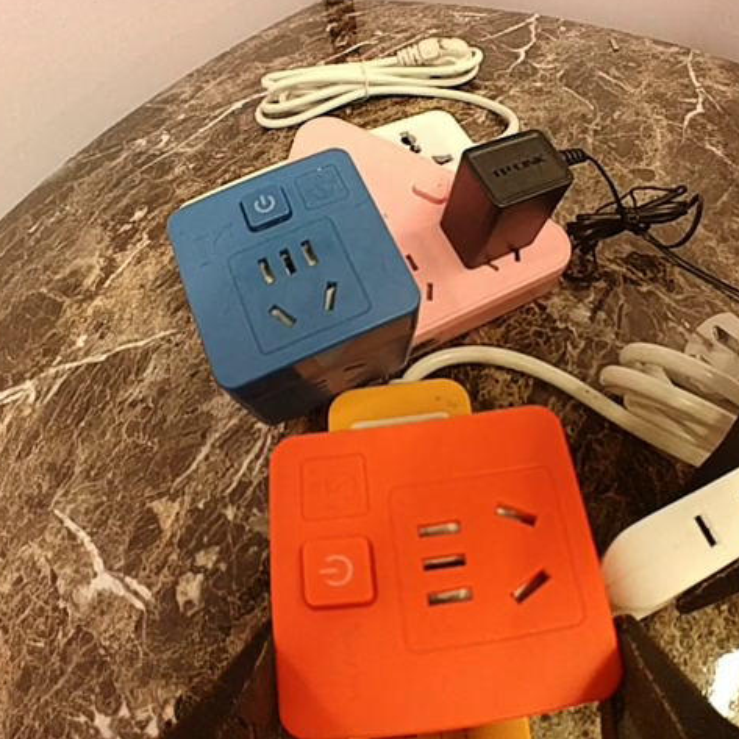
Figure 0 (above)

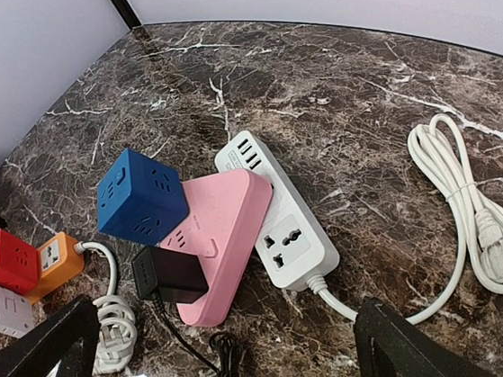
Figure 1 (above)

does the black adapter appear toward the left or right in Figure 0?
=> right
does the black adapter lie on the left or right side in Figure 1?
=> left
